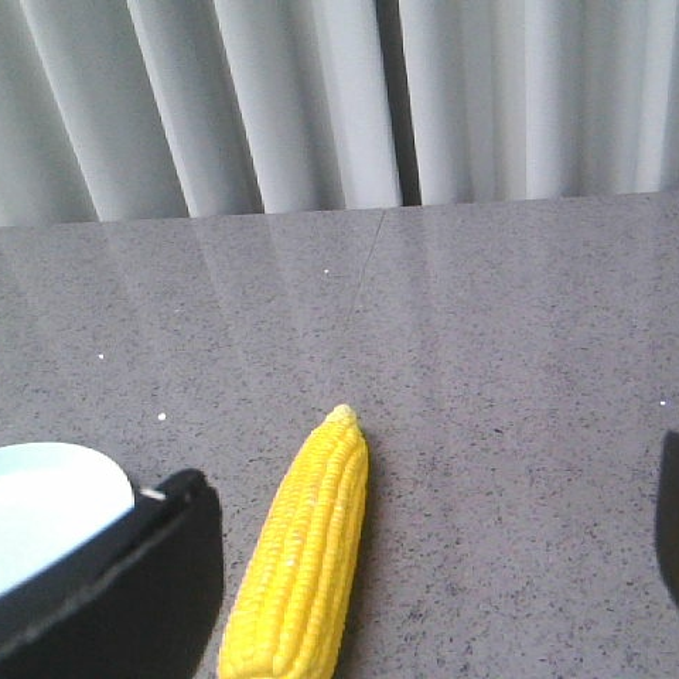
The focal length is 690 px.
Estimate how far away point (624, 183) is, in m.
0.736
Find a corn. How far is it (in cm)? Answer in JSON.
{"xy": [287, 618], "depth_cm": 28.7}
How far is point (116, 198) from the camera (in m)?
0.791
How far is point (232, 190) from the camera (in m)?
0.788
